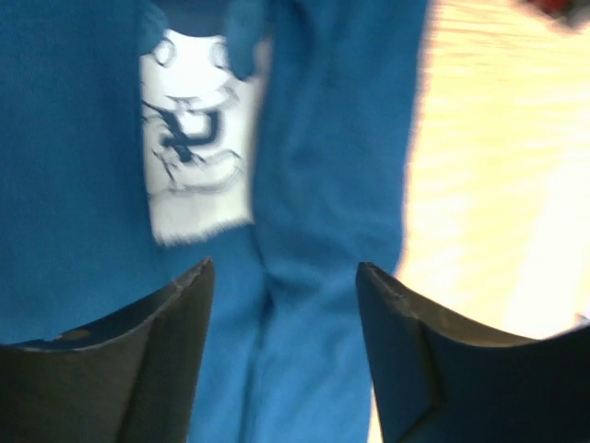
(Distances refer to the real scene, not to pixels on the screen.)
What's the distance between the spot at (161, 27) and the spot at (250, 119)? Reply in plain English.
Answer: Straight line: 47 mm.
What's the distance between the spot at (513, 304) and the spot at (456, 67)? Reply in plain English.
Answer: Straight line: 278 mm.
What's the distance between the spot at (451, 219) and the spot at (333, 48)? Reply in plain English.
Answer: Straight line: 159 mm.
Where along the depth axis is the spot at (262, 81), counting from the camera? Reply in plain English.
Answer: Around 152 mm.
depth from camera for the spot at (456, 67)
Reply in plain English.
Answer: Approximately 207 mm.
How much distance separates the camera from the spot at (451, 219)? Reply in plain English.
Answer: 260 mm.
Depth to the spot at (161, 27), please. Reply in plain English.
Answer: I'd estimate 125 mm.
